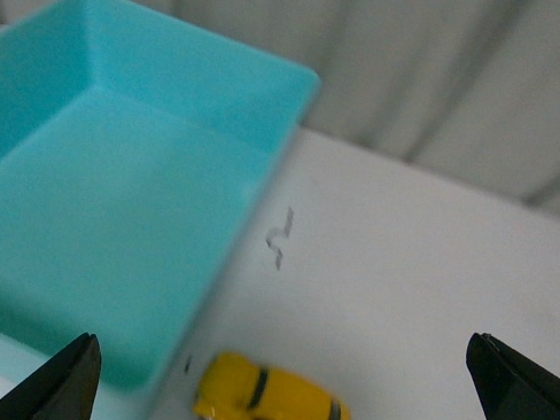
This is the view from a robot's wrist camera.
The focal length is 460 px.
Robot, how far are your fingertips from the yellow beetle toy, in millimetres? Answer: It's 192 mm.
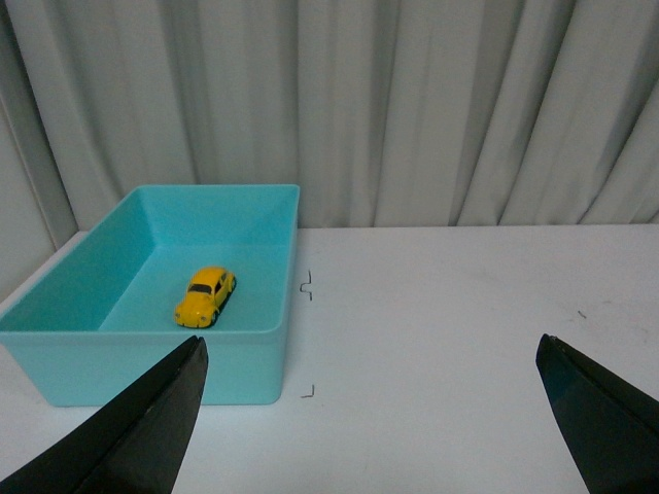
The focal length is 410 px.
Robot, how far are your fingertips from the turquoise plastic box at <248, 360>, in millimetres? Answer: It's 259 mm.
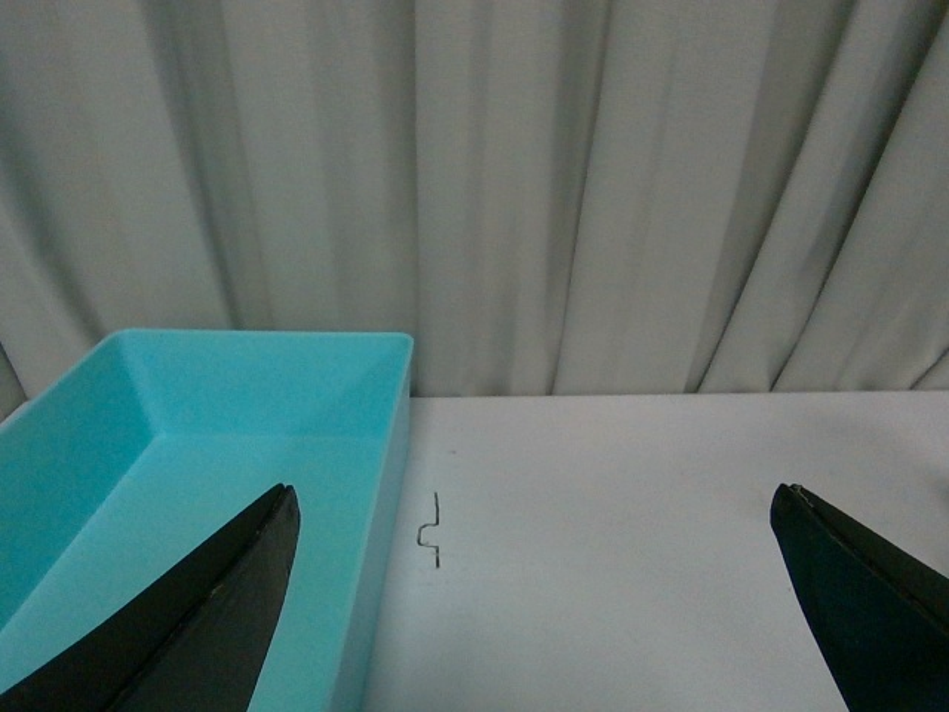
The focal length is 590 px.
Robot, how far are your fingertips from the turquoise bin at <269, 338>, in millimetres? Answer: It's 387 mm.
